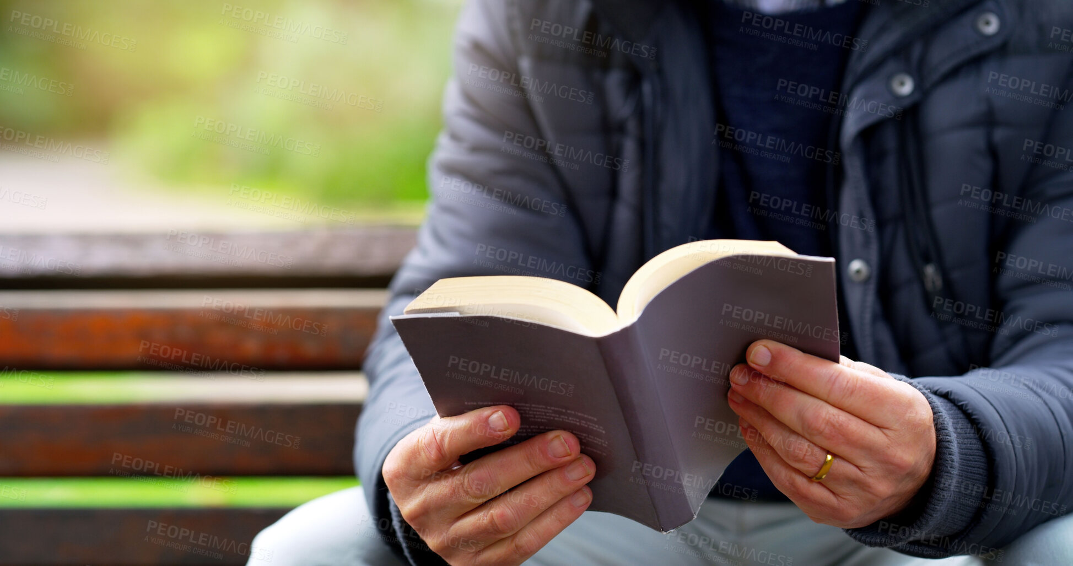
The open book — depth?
approx. 548 millimeters
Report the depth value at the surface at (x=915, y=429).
approx. 612 millimeters
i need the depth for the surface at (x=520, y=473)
approx. 614 millimeters
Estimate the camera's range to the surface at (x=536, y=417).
approx. 610 millimeters
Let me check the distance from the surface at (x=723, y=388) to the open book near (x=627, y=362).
approx. 100 millimeters
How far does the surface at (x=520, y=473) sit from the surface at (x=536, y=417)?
approx. 35 millimeters
